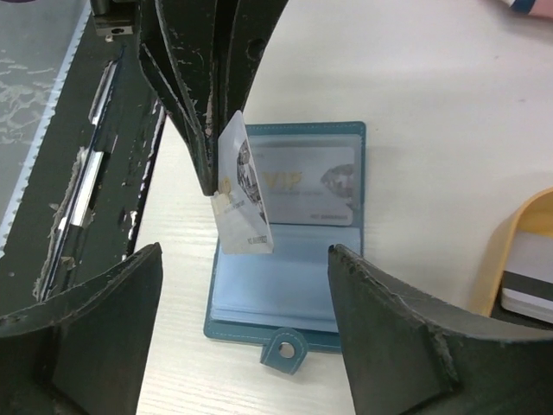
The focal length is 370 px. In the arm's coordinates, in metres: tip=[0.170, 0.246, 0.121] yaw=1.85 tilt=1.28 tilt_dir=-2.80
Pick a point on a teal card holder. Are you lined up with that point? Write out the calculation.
Teal card holder: at (269, 304)
Spot straight below the gripper: (249, 259)
Offset right in the image ≈ -0.004 m
Offset up in the image ≈ -0.007 m
Image right, in the arm's axes = (cos(yaw), sin(yaw)) = (cos(1.85), sin(1.85)) = (-0.276, 0.961)
Image up, in the arm's axes = (-sin(yaw), cos(yaw)) = (-0.961, -0.276)
Move = offset right × image right + offset up × image up = -0.004 × (-0.276, 0.961) + (-0.007) × (-0.961, -0.276) = (0.008, -0.002) m
Goal = tip + move = (0.170, 0.246) + (0.008, -0.002) = (0.178, 0.244) m
Distance to move = √(0.008² + (-0.002)²) = 0.008 m
Lined up (within 0.02 m)? 0.008 < 0.02, so yes
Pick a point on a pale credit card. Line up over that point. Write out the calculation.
Pale credit card: at (307, 177)
Spot straight below the gripper: (249, 259)
Offset right in the image ≈ 0.025 m
Offset up in the image ≈ 0.078 m
Image right, in the arm's axes = (cos(yaw), sin(yaw)) = (cos(1.85), sin(1.85)) = (-0.276, 0.961)
Image up, in the arm's axes = (-sin(yaw), cos(yaw)) = (-0.961, -0.276)
Move = offset right × image right + offset up × image up = 0.025 × (-0.276, 0.961) + 0.078 × (-0.961, -0.276) = (-0.082, 0.002) m
Goal = tip + move = (0.170, 0.246) + (-0.082, 0.002) = (0.088, 0.248) m
Distance to move = √((-0.082)² + 0.002²) = 0.082 m
Lined up already (within 0.02 m)? 0.082 ≥ 0.02, so no
